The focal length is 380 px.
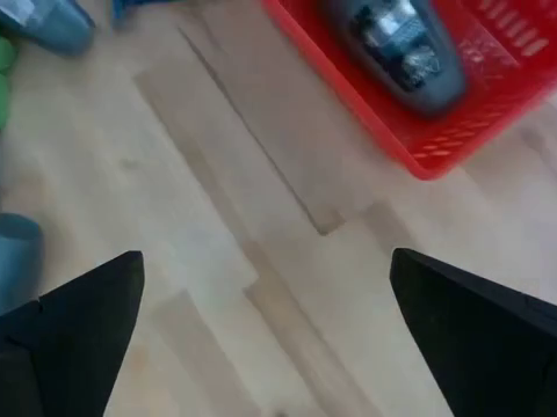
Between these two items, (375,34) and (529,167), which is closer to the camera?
(375,34)

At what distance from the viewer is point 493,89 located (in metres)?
0.218

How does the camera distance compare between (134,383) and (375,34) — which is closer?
(375,34)

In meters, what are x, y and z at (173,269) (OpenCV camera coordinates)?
(-0.066, 0.038, 0.232)

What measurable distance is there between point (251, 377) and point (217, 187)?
4.60 inches

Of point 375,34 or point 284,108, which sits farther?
point 284,108

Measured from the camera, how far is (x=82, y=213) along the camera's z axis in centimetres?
23.8

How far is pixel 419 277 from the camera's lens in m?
0.098

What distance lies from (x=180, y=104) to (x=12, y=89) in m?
0.125

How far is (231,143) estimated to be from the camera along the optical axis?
0.767ft

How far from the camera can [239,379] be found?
0.741 feet

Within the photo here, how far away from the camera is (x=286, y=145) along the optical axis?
23.2 cm

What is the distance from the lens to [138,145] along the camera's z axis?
9.36 inches

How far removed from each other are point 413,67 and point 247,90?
0.095 meters

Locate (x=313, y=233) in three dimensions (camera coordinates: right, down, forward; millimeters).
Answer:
(20, 15, 228)

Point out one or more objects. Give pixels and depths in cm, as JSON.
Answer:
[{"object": "grey bottle", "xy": [399, 46], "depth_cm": 19.3}]

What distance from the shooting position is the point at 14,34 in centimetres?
24.8

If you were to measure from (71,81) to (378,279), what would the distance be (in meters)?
0.236
